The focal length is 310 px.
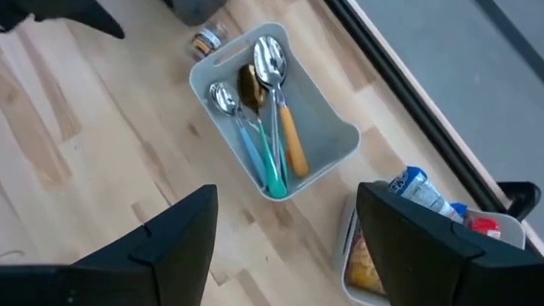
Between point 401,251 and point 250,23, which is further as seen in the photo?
point 250,23

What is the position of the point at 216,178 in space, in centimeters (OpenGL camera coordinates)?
(-7.8, -3.6, -43.5)

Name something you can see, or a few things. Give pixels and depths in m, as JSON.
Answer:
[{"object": "cutlery bin", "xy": [319, 135], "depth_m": 0.446}]

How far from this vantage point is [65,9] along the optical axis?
0.848 ft

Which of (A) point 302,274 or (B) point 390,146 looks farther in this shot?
(B) point 390,146

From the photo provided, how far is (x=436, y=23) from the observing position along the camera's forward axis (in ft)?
4.71

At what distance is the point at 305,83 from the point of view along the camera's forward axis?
42.7 cm

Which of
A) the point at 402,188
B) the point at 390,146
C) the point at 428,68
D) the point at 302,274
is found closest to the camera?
the point at 402,188

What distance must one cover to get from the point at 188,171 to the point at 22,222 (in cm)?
23.1

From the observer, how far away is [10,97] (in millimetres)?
435

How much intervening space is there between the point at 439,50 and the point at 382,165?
1.24 meters

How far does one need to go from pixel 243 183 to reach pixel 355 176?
0.16 m

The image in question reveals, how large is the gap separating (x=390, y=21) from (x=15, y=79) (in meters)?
1.42

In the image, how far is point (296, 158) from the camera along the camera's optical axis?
16.62 inches

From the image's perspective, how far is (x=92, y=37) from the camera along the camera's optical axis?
45.6 cm

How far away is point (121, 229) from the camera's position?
417 mm

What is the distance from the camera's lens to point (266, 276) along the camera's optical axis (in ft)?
1.37

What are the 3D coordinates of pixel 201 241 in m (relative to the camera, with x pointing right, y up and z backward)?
(-0.019, -0.024, -0.086)
